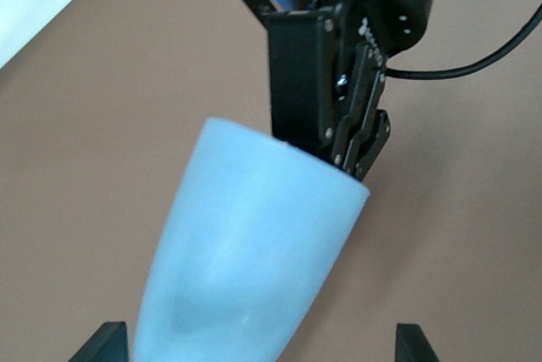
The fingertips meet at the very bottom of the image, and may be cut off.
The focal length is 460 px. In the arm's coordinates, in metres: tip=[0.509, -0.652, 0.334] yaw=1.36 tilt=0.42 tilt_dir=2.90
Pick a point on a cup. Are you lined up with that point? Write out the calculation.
Cup: pixel (244, 268)
Going straight down, the gripper lands at: (267, 347)
Error right in the image ~ -0.009 m
Error up in the image ~ 0.034 m
Image right, in the arm's axes = (cos(yaw), sin(yaw)) = (cos(1.36), sin(1.36)) = (0.209, 0.978)
Image up, in the arm's axes = (-sin(yaw), cos(yaw)) = (-0.978, 0.209)
Move = error right * image right + error up * image up = -0.009 * (0.209, 0.978) + 0.034 * (-0.978, 0.209) = (-0.035, -0.002) m
Goal = tip + move = (0.509, -0.652) + (-0.035, -0.002) = (0.474, -0.654) m
Length of the move = sqrt((-0.035)**2 + (-0.002)**2) = 0.035 m
Lined up (within 0.02 m)? 0.035 >= 0.02, so no
